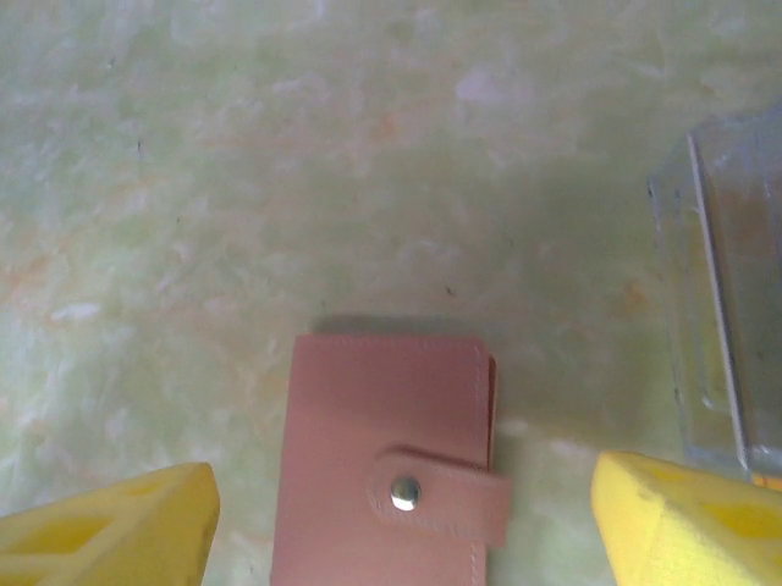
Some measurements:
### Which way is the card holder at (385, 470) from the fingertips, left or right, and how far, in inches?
0.2 to the left

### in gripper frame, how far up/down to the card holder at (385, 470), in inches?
1.9 down

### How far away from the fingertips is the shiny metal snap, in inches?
2.7

